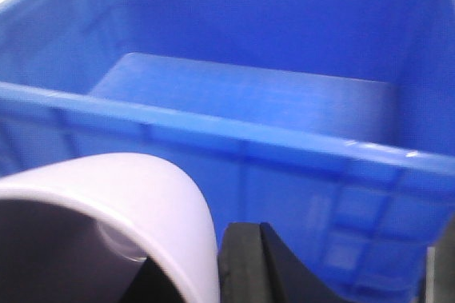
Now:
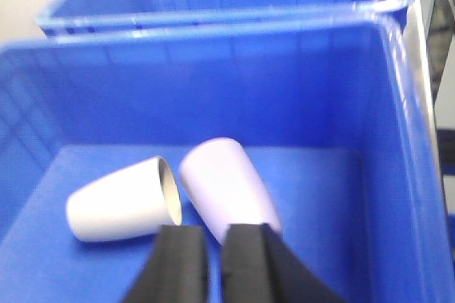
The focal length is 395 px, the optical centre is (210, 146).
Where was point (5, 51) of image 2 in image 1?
out of view
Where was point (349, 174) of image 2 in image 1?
[386, 103]
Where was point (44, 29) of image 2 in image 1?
out of view
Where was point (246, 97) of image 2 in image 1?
[310, 21]
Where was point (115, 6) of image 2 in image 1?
out of view
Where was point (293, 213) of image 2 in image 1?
[335, 124]
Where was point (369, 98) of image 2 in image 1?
[420, 30]
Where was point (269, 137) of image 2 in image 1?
[319, 65]
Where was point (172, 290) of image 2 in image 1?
on the gripper
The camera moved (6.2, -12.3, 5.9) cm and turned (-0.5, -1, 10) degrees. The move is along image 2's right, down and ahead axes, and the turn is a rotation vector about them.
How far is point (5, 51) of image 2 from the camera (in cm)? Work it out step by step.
Match in image 1: out of view, so can't triangulate
Depth by eye ≈ 44.2 cm
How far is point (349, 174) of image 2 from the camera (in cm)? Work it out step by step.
Match in image 1: (386, 103)
Lens distortion: small
Corrected for the turn = (386, 103) rotated by (0.5, 1, -10) degrees = (384, 68)
Disparity in y = 68 - 174 = -106 px
Pixels from centre = 68 - 146 = -78 px
Depth = (focal length * move down - pixels from centre * move ahead) / disparity = (395 * (-12.3) - (-78) * 5.9) / (-106) = (-4858.5 - (-460.2)) / (-106) = -4398.3 / (-106) = 41.5 cm
